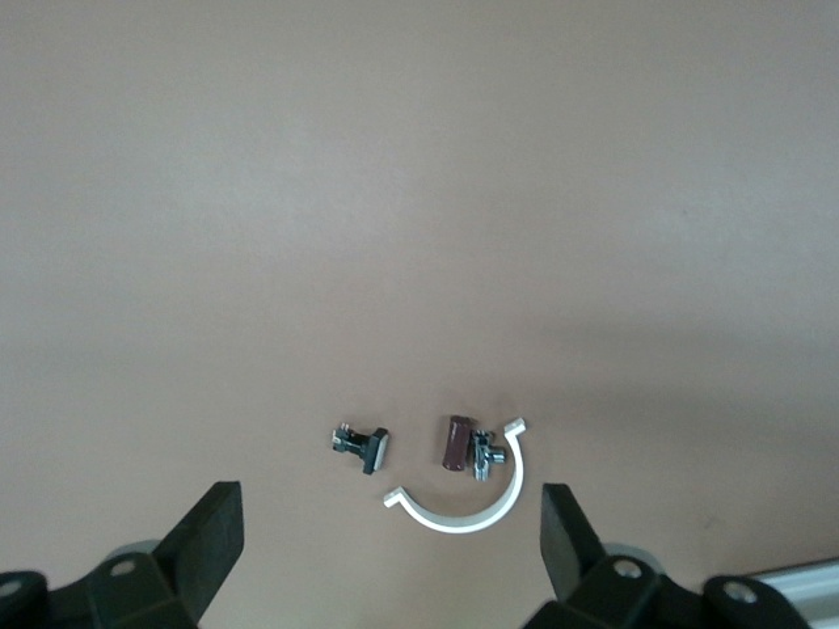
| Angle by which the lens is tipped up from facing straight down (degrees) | 8 |
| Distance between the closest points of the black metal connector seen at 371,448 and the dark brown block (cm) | 7.0 |
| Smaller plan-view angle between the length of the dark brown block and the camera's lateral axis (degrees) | 82 |
